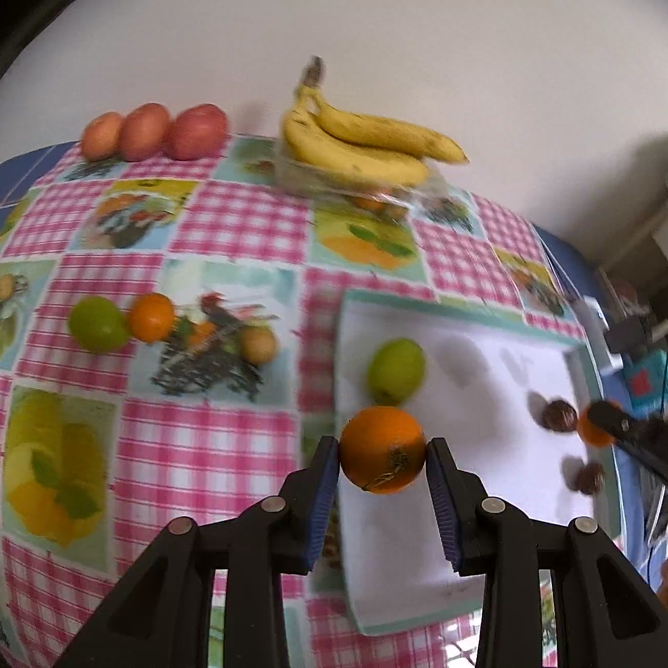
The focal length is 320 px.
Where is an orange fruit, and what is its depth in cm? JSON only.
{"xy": [383, 446], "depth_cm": 10.9}
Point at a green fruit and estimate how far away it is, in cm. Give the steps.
Pixel: (397, 365)
Edge pixels: (368, 369), (424, 374)
Span in the image = sqrt((424 - 368)^2 + (374 - 369)^2) = 56 px
Physical span: about 3.8 cm
Depth = focal length * physical span / span in the image = 320 * 3.8 / 56 = 21.7 cm
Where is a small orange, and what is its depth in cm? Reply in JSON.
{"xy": [149, 316], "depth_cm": 16.4}
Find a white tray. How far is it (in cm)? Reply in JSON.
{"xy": [489, 365], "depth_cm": 28.0}
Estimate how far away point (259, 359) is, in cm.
19.6
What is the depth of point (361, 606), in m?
0.16
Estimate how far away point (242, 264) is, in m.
0.23
